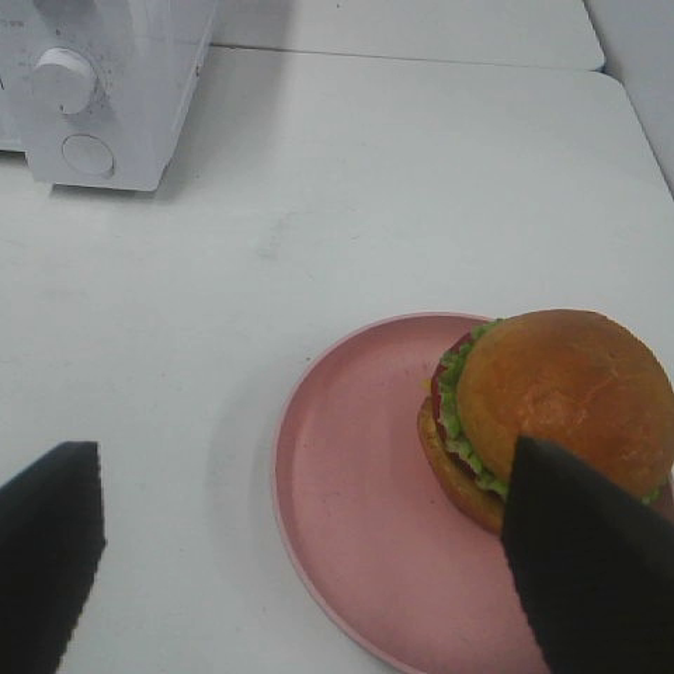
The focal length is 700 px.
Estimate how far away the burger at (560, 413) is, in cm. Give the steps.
Actual size ≈ 12.0 cm
Endpoints: (423, 441), (673, 391)
Size in the image = √((673 − 423)² + (441 − 391)²) = 255 px
Depth = focal length × actual size ÷ size in the image = 700 × 12.0 ÷ 255 = 32.9 cm
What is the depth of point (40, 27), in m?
0.431
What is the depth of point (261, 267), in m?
0.498
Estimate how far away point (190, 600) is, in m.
0.347
